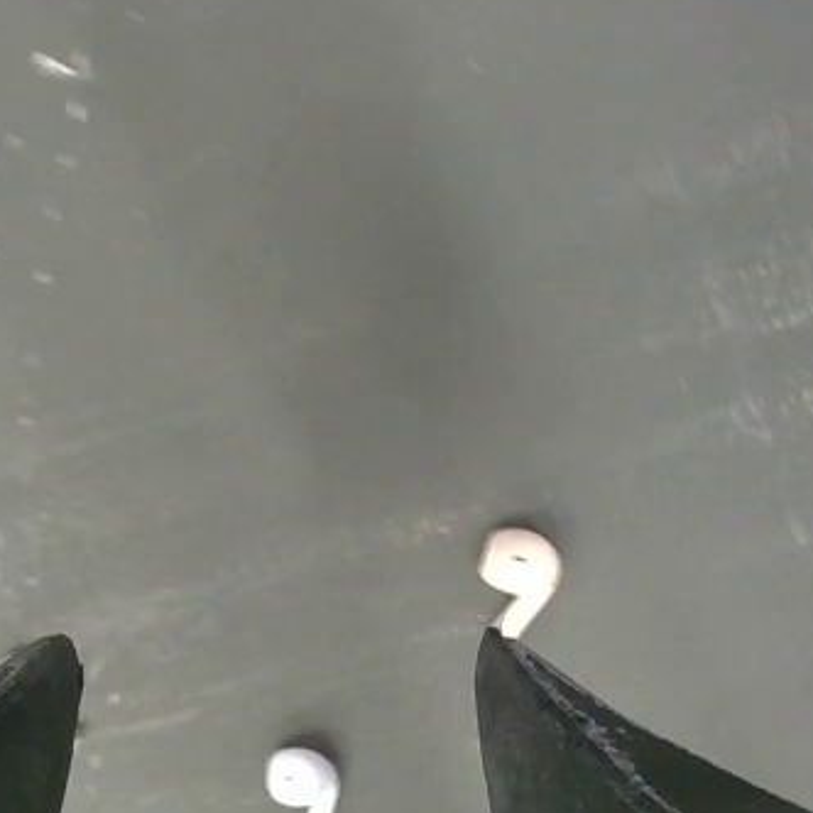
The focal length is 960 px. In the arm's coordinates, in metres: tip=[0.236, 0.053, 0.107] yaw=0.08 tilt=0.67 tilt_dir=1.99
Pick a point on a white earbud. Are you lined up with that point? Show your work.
White earbud: at (304, 782)
Going straight down, the gripper lands at: (381, 514)
Gap right in the image ≈ -0.019 m
Gap up in the image ≈ -0.076 m
Image right, in the arm's axes = (cos(yaw), sin(yaw)) = (cos(0.08), sin(0.08)) = (0.997, 0.080)
Image up, in the arm's axes = (-sin(yaw), cos(yaw)) = (-0.080, 0.997)
Move = gap right · image right + gap up · image up = -0.019 · (0.997, 0.080) + (-0.076) · (-0.080, 0.997) = (-0.013, -0.077) m
Goal = tip + move = (0.236, 0.053) + (-0.013, -0.077) = (0.223, -0.024) m
Length of the move = √((-0.013)² + (-0.077)²) = 0.078 m
Lined up (within 0.02 m)? 0.078 ≥ 0.02, so no
